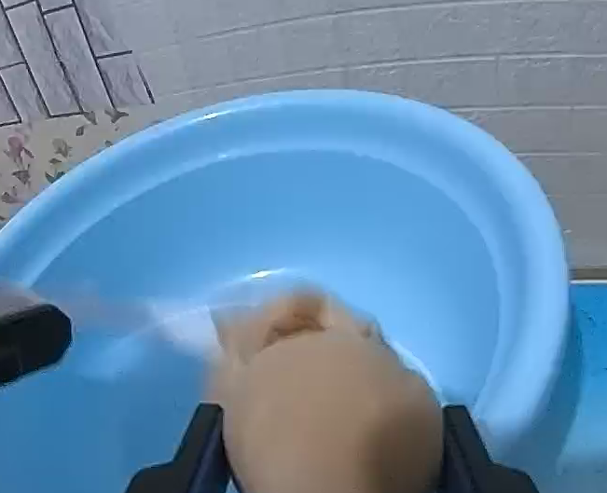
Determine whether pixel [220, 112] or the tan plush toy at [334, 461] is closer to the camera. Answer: tan plush toy at [334, 461]
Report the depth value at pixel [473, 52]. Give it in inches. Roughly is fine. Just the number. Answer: 26
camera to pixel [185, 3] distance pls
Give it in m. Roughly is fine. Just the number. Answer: 0.70
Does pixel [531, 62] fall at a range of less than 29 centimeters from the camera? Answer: no
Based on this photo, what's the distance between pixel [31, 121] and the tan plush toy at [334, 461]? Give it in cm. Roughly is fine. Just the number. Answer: 98
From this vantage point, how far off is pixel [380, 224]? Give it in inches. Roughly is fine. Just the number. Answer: 11
